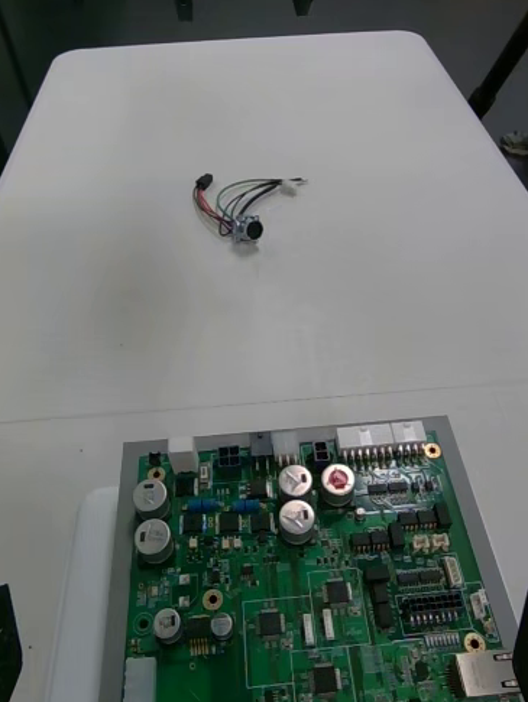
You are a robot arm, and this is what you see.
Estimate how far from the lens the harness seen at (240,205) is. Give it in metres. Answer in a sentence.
The camera depth at the harness seen at (240,205) is 0.732 m.
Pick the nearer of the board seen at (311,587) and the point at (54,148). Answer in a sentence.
Comparing the board seen at (311,587) and the point at (54,148), the smaller distance from the camera belongs to the board seen at (311,587).
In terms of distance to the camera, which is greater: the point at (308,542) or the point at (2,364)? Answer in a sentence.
Between the point at (308,542) and the point at (2,364), the more distant from the lens is the point at (2,364).
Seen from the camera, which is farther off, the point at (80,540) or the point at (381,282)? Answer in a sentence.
When the point at (80,540) and the point at (381,282) are compared by camera distance, the farther is the point at (381,282).
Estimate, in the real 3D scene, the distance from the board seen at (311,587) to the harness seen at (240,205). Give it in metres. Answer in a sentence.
In the real scene, the board seen at (311,587) and the harness seen at (240,205) are separated by 0.548 m, point to point.
